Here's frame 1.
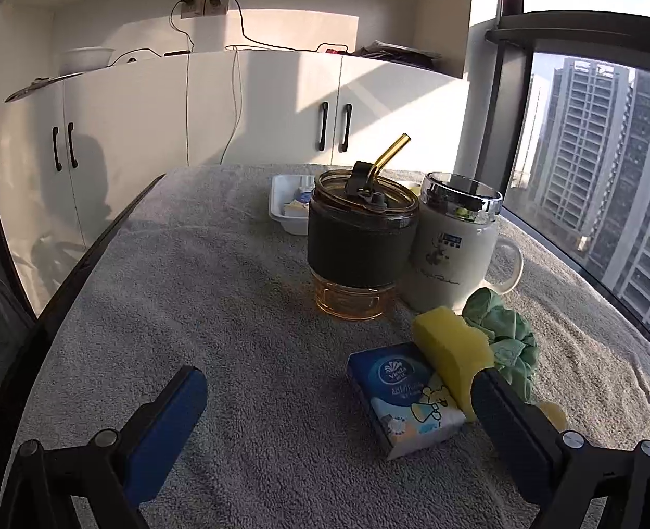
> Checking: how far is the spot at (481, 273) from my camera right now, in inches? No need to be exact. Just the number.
11
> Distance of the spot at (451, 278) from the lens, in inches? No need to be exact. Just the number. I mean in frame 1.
10
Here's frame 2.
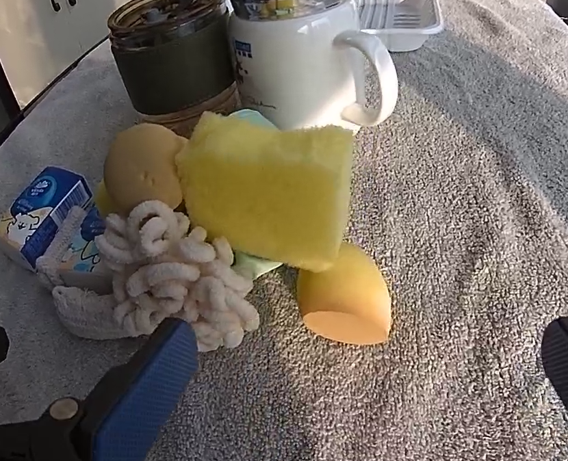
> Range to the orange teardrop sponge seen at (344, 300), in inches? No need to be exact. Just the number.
6
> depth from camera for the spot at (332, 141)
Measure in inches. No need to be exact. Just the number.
6
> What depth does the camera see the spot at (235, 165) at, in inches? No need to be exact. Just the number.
6
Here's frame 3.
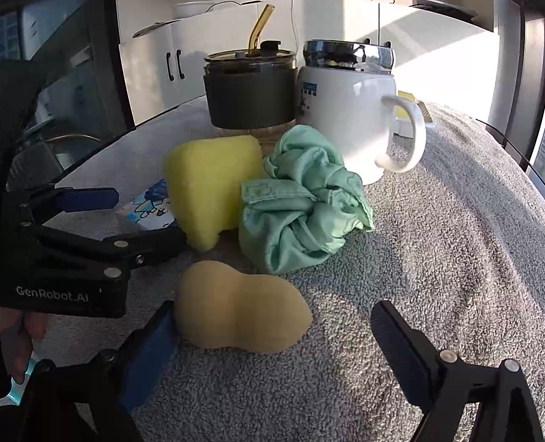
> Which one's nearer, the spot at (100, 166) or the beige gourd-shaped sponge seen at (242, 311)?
beige gourd-shaped sponge seen at (242, 311)
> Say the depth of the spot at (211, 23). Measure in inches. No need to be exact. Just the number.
28
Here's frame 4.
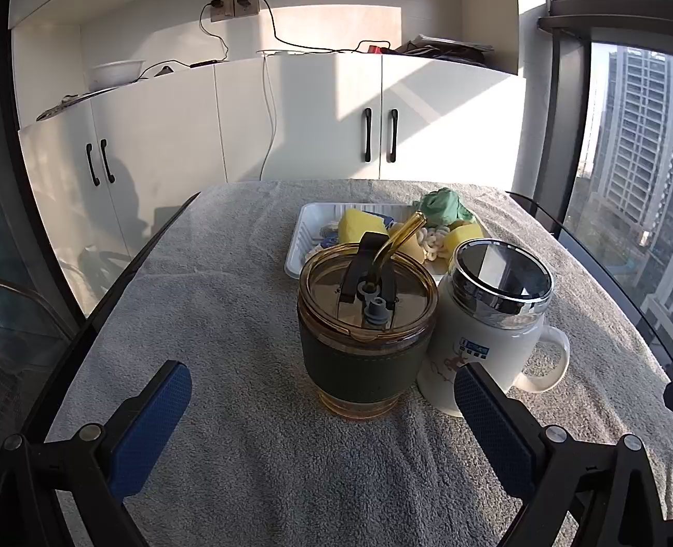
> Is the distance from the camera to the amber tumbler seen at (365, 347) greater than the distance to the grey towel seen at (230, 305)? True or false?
false
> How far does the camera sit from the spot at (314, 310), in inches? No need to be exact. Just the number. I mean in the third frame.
5
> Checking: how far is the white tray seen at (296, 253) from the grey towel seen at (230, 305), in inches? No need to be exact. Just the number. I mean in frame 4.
4
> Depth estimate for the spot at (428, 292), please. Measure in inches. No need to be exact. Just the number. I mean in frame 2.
8
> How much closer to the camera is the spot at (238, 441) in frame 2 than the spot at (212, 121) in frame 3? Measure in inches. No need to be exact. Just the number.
3
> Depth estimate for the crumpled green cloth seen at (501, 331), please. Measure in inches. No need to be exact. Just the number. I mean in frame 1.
8
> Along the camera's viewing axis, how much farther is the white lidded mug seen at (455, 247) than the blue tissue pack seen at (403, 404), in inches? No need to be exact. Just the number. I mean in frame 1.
3
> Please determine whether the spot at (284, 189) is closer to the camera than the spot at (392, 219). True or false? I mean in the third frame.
true
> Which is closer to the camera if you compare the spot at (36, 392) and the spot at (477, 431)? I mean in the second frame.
spot at (477, 431)
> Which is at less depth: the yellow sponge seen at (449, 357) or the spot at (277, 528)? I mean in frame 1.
spot at (277, 528)
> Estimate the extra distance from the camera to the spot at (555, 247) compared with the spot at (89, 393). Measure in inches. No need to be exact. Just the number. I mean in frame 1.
13
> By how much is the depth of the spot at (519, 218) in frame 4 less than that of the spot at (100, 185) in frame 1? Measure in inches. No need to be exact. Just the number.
7
